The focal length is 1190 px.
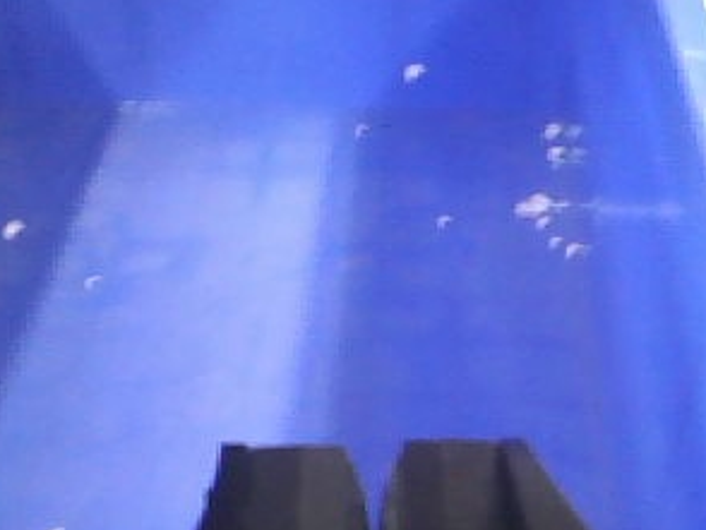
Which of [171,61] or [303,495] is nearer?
[303,495]

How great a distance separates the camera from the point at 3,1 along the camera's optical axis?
617 millimetres

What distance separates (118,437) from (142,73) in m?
0.240

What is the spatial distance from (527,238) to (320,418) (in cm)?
14.4

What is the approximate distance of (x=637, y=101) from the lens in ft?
1.441

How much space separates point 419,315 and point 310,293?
0.049 meters

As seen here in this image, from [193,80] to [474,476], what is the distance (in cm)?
55.1

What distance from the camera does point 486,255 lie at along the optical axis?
547 millimetres

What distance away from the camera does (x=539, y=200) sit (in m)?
0.577

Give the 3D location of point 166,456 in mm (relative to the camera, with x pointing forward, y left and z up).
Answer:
(461, 70, -73)

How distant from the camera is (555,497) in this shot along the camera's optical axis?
103mm

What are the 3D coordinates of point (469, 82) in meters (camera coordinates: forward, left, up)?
(0.627, -0.061, 0.096)

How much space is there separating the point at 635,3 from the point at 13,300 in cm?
29.1

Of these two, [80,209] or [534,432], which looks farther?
[80,209]

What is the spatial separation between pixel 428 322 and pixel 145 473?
0.135m

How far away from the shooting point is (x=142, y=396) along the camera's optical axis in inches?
19.07

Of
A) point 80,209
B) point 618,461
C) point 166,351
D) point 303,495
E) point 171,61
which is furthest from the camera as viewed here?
point 171,61

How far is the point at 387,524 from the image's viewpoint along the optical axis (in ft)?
0.333

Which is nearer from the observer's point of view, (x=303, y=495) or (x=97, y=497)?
(x=303, y=495)

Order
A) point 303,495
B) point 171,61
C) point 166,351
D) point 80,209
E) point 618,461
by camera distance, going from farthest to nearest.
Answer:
point 171,61 > point 80,209 > point 166,351 > point 618,461 > point 303,495

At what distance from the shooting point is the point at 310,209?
57.6 centimetres

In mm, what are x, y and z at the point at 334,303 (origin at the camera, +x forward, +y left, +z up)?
(524, 8, -17)

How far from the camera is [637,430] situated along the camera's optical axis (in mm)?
436
